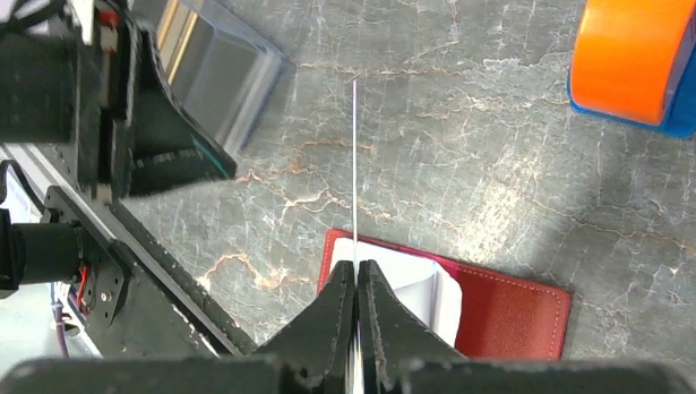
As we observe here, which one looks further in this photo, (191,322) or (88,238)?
(88,238)

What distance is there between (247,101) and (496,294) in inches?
9.49

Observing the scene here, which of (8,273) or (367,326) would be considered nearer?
(367,326)

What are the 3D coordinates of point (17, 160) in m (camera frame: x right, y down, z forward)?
(-0.444, -0.049, 0.667)

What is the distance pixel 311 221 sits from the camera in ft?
1.116

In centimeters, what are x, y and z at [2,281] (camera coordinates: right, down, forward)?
(-31.7, 7.8, 45.2)

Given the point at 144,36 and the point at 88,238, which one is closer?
the point at 144,36

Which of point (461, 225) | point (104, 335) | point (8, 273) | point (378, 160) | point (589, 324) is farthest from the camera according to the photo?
point (104, 335)

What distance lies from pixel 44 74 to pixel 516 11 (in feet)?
0.779

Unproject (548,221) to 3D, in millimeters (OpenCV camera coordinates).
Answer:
(101, 12, 243)

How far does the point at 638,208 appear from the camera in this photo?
0.717ft

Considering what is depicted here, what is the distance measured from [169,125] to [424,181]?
151 millimetres

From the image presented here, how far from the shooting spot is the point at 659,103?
0.165 metres

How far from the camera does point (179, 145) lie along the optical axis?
29.4 centimetres

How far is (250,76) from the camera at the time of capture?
386 mm

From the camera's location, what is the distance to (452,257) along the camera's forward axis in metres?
0.274

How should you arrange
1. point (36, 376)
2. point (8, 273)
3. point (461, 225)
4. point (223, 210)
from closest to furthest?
point (36, 376) → point (461, 225) → point (223, 210) → point (8, 273)

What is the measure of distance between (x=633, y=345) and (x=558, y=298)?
0.038 metres

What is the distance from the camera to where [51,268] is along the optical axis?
0.495 meters

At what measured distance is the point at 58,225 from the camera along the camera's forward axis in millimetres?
514

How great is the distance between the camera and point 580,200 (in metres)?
0.234

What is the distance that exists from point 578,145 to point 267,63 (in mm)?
234

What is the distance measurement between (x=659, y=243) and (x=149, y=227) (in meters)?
0.413
